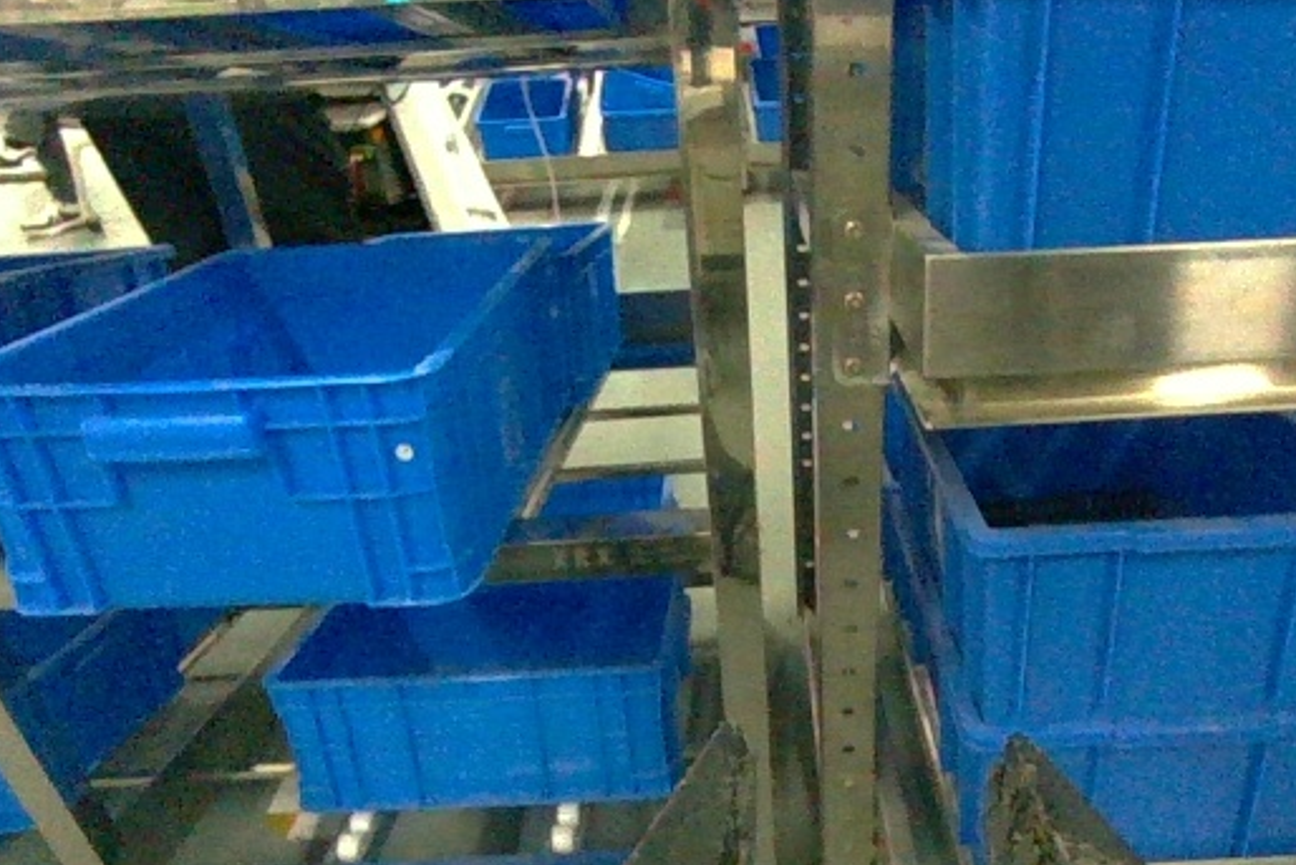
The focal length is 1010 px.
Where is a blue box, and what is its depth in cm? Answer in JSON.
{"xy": [515, 694], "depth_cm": 103.1}
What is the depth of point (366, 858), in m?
1.055
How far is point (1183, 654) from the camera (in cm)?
78.2
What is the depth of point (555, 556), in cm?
77.7
